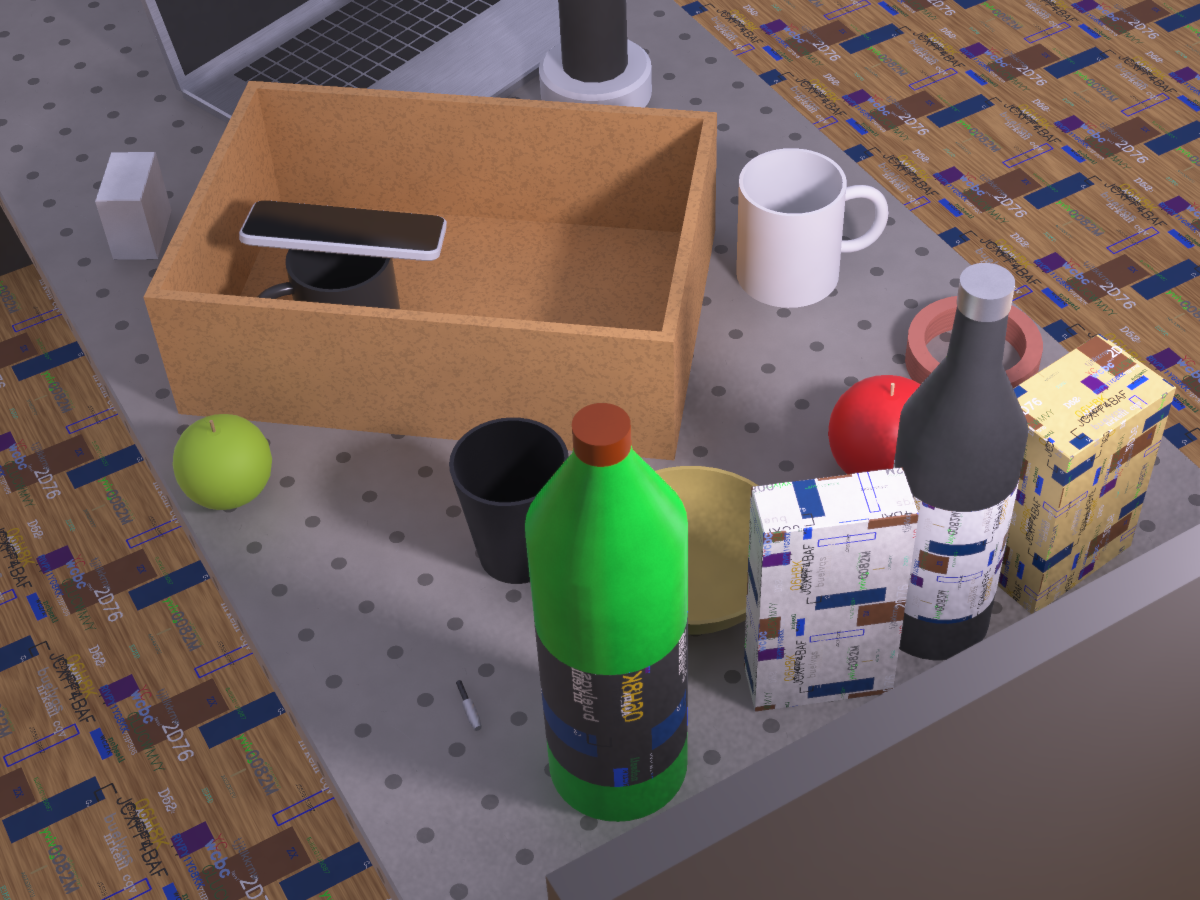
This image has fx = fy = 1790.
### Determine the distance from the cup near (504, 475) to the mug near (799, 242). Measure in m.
~0.31 meters

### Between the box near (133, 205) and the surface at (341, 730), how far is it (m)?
Around 0.52 meters.

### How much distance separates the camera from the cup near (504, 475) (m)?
I'd say 1.24 meters.

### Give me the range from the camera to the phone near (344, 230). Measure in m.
Approximately 1.34 meters.

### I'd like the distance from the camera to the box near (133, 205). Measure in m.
The box near (133, 205) sits about 1.44 meters away.

